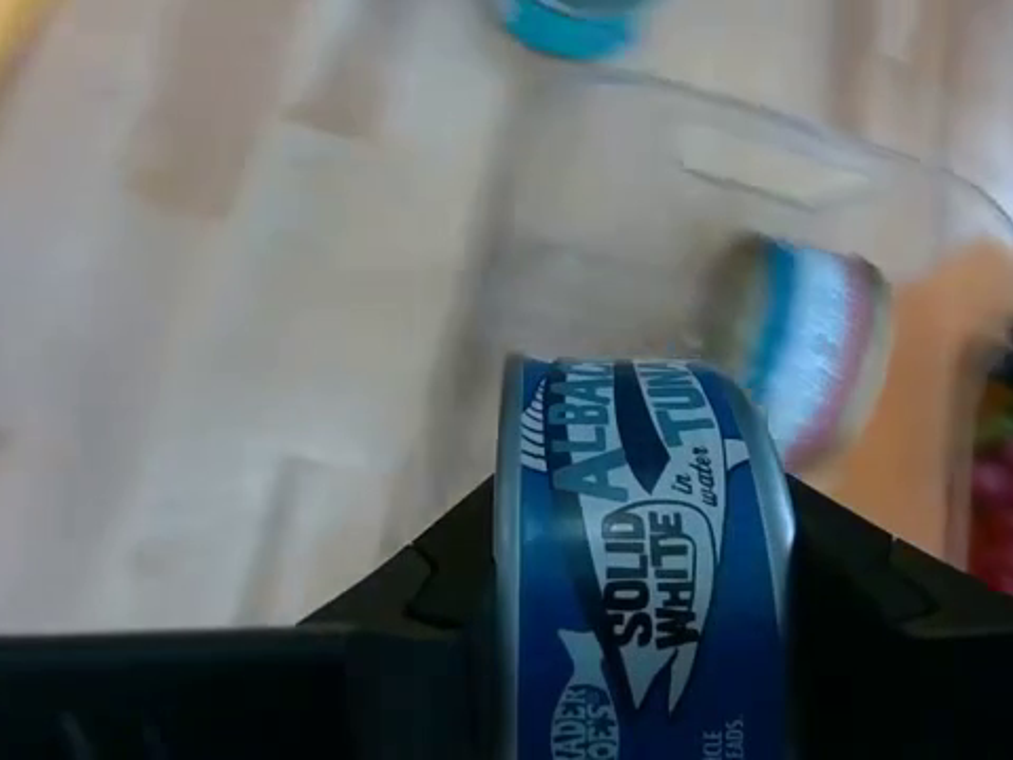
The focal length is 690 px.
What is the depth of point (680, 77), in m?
0.322
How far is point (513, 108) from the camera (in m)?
0.300
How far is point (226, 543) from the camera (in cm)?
24.4
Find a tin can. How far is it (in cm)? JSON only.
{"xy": [579, 30], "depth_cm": 28.8}
